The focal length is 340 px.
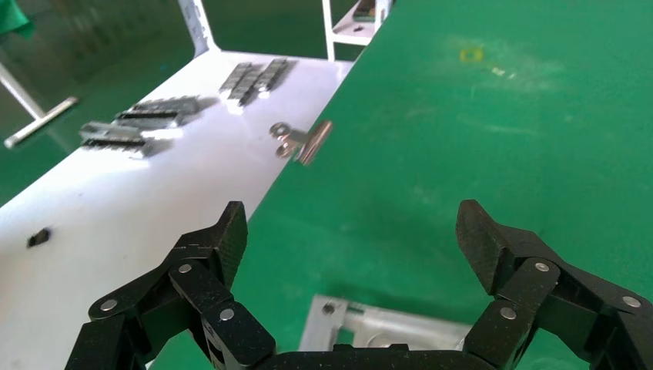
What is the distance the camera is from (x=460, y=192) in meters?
0.332

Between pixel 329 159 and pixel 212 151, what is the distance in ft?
0.847

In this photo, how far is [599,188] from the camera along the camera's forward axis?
1.034 feet

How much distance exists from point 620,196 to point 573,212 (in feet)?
0.162

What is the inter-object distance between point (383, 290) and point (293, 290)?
0.252 feet

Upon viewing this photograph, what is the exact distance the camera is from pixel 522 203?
315mm

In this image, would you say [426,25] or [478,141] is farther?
[426,25]

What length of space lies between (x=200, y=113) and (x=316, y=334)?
50.9cm

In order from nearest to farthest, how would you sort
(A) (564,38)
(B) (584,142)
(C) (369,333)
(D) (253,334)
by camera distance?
1. (D) (253,334)
2. (C) (369,333)
3. (B) (584,142)
4. (A) (564,38)

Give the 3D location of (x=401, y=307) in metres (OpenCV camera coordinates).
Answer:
(0.059, 0.094, 0.266)

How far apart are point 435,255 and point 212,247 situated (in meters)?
0.221

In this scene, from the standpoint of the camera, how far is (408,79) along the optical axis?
468 mm

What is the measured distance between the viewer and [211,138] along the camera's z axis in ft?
1.892

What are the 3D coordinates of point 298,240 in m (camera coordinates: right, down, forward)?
(-0.027, 0.048, 0.318)

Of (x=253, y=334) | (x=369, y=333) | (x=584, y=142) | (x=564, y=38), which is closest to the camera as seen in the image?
(x=253, y=334)

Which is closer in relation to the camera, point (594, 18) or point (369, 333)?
point (369, 333)

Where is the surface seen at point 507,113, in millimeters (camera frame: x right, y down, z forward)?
(216, -90, 398)

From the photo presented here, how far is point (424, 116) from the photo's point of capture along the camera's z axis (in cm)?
41.2

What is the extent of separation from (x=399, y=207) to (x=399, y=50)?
0.308 m

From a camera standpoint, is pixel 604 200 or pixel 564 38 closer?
pixel 604 200

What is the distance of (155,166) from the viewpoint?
54.9 centimetres

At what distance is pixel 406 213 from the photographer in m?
0.323

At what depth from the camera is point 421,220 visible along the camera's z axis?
1.037 feet
